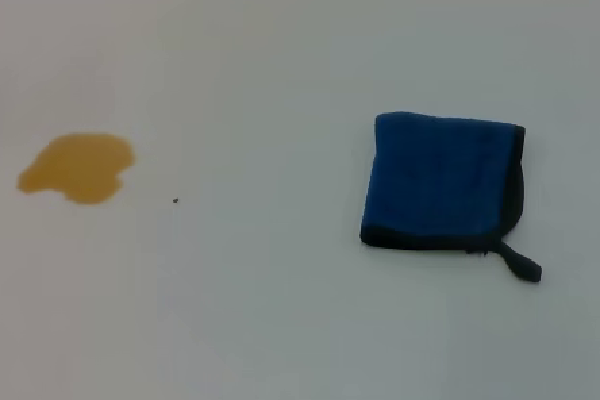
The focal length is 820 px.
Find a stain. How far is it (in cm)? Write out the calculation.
Pixel: (81, 165)
Edges: (26, 168), (125, 168)
Apparent span = 125 - 26 = 99 px
True span ≈ 7.0 cm
Distance from the camera = focal length · true span / apparent span = 820 · 7.0 / 99 = 58.0 cm
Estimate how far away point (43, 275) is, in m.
0.551
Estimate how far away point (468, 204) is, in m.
0.563
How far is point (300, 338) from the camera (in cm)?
52.7
